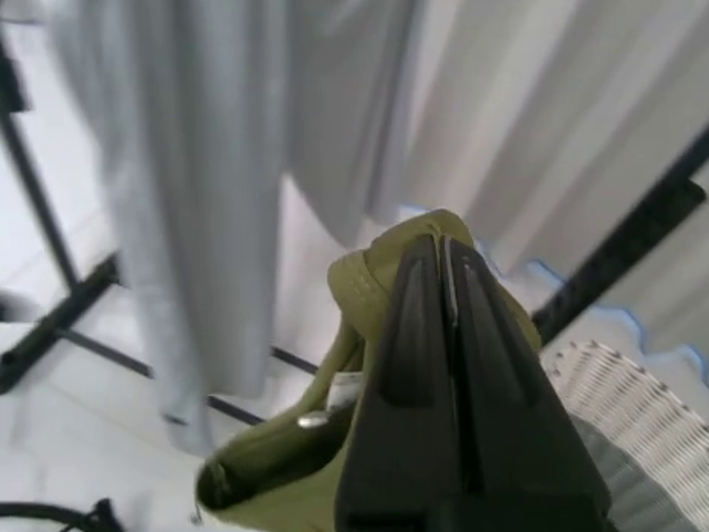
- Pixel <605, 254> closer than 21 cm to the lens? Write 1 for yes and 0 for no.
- 0
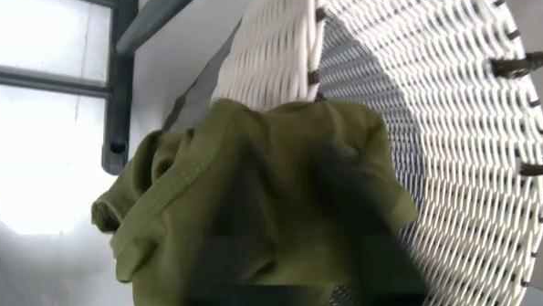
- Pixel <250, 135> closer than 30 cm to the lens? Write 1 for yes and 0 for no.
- 1
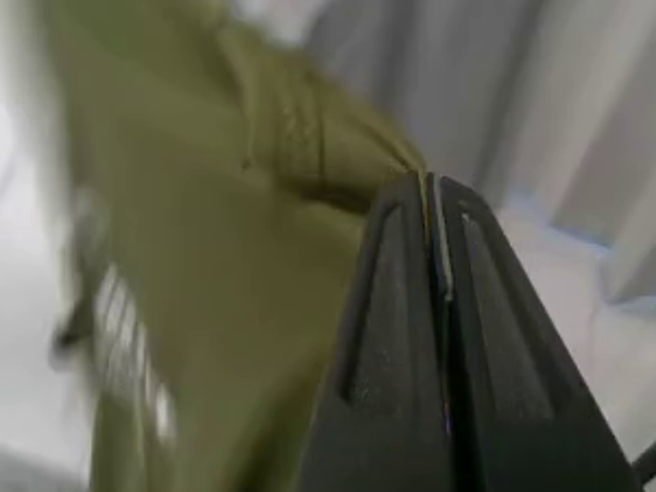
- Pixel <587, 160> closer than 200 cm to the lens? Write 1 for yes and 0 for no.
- 1
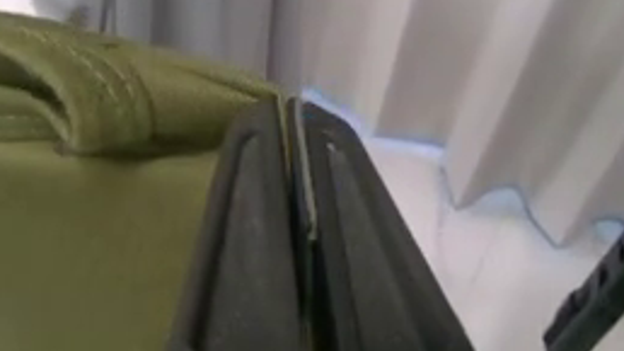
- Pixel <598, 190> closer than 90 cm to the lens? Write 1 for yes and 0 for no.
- 0
